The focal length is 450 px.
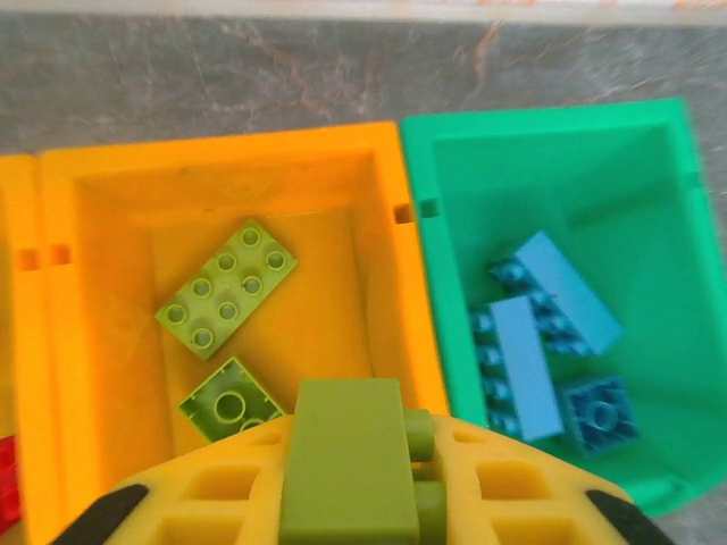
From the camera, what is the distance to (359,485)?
66 mm

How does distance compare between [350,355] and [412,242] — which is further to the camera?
[350,355]

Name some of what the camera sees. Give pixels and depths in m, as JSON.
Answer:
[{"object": "green bin", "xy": [546, 118], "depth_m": 0.171}, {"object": "lime brick", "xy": [343, 464], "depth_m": 0.069}, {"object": "blue bricks", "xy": [558, 295], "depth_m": 0.209}]

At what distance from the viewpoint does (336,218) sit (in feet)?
0.751

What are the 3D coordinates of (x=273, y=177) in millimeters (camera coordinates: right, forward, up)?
(-32, 170, 36)

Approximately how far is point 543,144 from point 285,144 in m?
0.104

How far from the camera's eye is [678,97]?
27.6 centimetres

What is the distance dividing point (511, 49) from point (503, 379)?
19.2cm

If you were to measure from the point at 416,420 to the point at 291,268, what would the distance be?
138 millimetres

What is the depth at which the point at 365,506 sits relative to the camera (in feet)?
0.210

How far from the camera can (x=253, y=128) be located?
23.3cm

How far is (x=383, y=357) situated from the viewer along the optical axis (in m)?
0.193

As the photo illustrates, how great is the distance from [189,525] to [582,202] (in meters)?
0.232

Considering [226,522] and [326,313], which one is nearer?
[226,522]

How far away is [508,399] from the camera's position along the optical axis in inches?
8.00

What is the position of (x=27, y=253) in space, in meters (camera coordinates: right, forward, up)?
(-0.102, 0.137, 0.006)

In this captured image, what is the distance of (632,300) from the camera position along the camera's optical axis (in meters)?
0.210

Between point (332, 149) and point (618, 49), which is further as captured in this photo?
point (618, 49)
